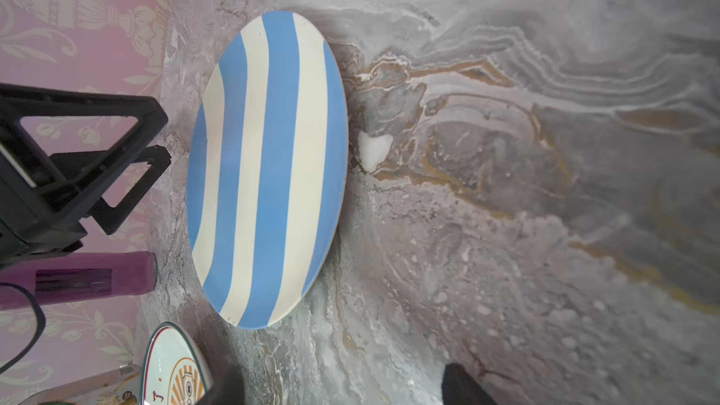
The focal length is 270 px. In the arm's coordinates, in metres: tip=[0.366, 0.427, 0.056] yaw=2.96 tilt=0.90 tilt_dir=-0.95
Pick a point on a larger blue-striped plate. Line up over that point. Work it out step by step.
Larger blue-striped plate: at (269, 140)
Spot straight below the gripper: (392, 353)
Error right in the image ≈ -0.089 m
Error up in the image ≈ 0.117 m
Image right, in the arm's axes = (cos(yaw), sin(yaw)) = (cos(2.96), sin(2.96)) = (-0.984, 0.181)
Image up, in the arm's axes = (-sin(yaw), cos(yaw)) = (-0.181, -0.984)
Move = error right × image right + error up × image up = -0.089 × (-0.984, 0.181) + 0.117 × (-0.181, -0.984) = (0.066, -0.131) m
New position = tip + move = (0.366, 0.427) + (0.066, -0.131) = (0.432, 0.296) m
Distance to move = √(0.066² + (-0.131)²) = 0.147 m
Lined up before the move (within 0.02 m)? 0.147 ≥ 0.02, so no
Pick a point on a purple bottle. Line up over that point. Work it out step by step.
Purple bottle: at (79, 277)
Spot straight below the gripper: (392, 353)
Error right in the image ≈ -0.363 m
Error up in the image ≈ 0.023 m
Image right, in the arm's axes = (cos(yaw), sin(yaw)) = (cos(2.96), sin(2.96)) = (-0.984, 0.181)
Image up, in the arm's axes = (-sin(yaw), cos(yaw)) = (-0.181, -0.984)
Move = error right × image right + error up × image up = -0.363 × (-0.984, 0.181) + 0.023 × (-0.181, -0.984) = (0.353, -0.088) m
New position = tip + move = (0.366, 0.427) + (0.353, -0.088) = (0.719, 0.339) m
Distance to move = √(0.353² + (-0.088)²) = 0.364 m
Lined up before the move (within 0.02 m)? 0.364 ≥ 0.02, so no
